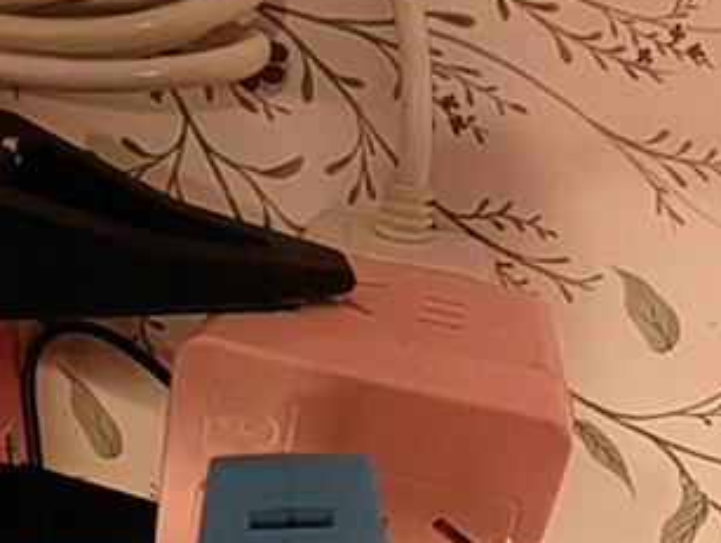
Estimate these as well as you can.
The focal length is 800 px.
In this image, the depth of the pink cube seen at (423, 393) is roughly 11 centimetres.
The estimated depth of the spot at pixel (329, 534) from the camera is 8 centimetres.
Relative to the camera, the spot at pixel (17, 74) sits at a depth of 18 centimetres.
